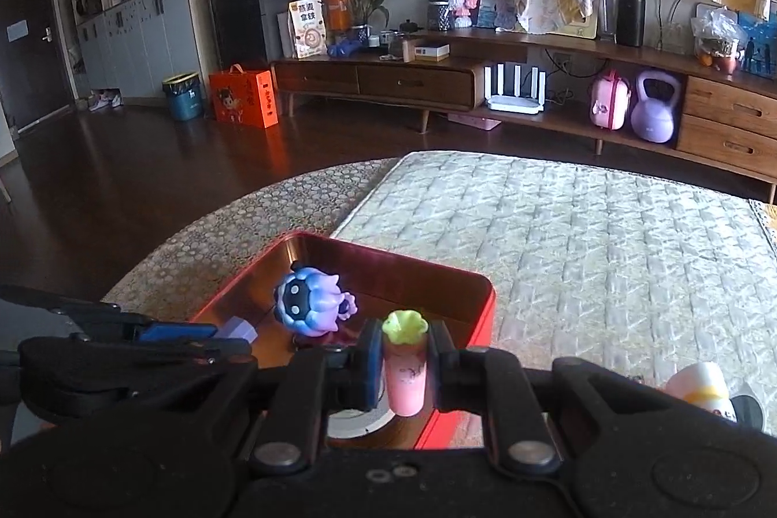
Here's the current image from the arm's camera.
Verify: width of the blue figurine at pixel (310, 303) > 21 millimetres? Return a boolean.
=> True
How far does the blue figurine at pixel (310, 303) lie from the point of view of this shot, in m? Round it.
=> 0.30 metres
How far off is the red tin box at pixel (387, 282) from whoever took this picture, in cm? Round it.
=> 34 centimetres
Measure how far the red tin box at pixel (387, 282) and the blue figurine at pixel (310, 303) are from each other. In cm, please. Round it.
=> 7 centimetres
